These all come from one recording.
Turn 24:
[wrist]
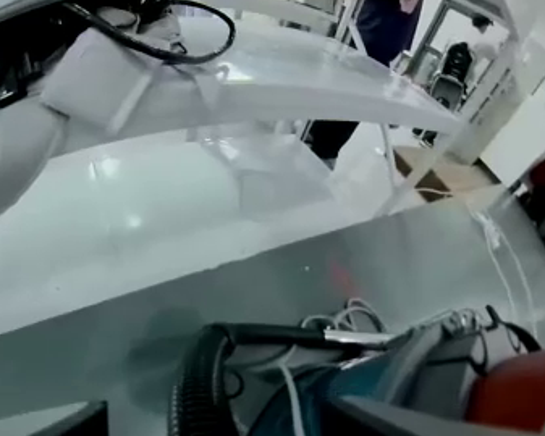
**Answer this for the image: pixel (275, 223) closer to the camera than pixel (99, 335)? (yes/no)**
No

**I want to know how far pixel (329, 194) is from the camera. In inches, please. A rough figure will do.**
40

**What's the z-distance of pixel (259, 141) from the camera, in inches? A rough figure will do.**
44

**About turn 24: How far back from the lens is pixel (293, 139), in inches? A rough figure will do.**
49

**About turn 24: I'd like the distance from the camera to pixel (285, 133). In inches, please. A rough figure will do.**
50

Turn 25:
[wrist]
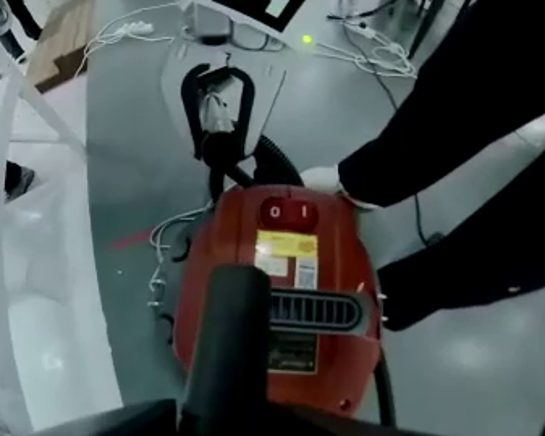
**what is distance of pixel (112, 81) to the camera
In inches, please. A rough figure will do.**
35

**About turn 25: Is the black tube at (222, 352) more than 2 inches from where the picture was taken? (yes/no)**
Yes

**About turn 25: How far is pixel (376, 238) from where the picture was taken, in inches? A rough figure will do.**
30

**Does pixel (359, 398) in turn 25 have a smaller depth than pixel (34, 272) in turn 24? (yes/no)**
Yes

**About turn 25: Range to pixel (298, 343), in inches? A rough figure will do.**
8

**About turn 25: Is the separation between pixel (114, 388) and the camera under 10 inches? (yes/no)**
No

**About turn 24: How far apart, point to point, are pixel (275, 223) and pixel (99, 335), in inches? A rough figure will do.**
23

